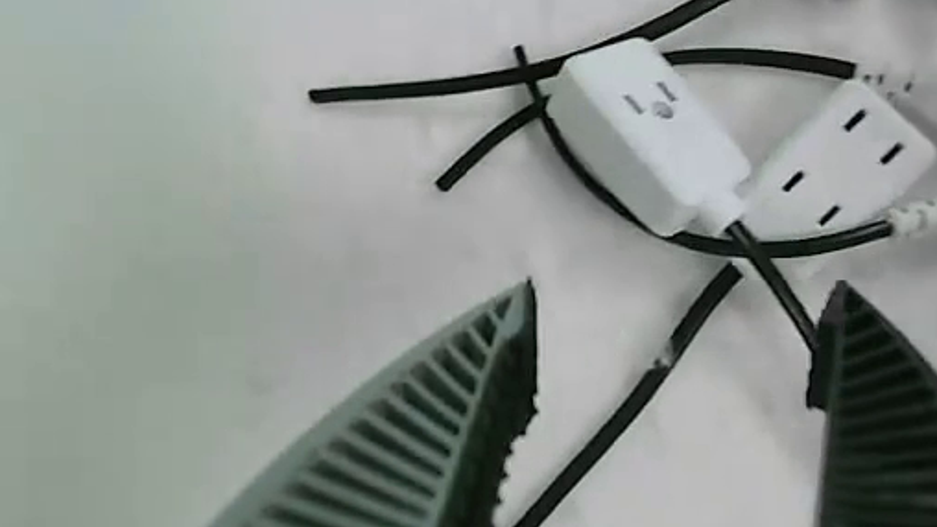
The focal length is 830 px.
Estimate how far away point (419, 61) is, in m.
0.25
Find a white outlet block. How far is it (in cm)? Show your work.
Location: (856, 153)
Edges: (772, 239), (898, 113)
Span in pixels = √((898 − 772)² + (239 − 113)²) = 178 px
True span ≈ 4.6 cm
Distance from the camera = focal length × true span / span in pixels = 830 × 4.6 / 178 = 21.4 cm
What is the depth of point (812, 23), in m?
0.23
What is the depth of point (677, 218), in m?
0.20
